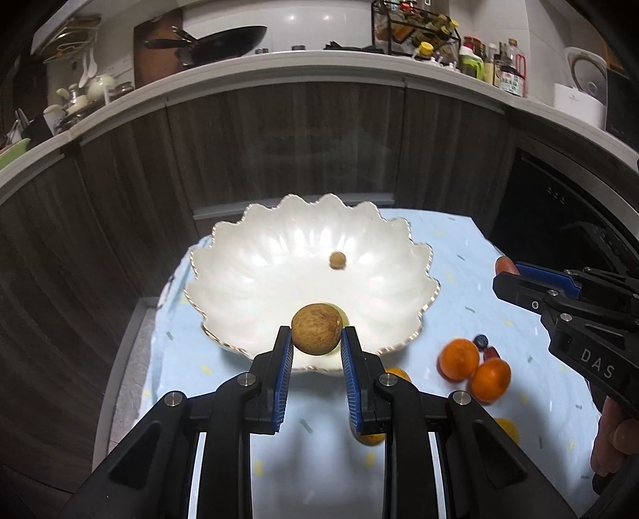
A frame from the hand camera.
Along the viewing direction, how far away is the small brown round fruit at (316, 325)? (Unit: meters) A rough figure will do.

Somewhere near 0.11 meters.

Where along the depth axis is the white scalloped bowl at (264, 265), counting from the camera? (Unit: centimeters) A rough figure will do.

About 34 centimeters.

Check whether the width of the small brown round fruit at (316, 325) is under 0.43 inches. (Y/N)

N

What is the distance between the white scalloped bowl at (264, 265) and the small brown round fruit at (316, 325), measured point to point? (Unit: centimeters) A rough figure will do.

Somewhere around 24 centimeters.

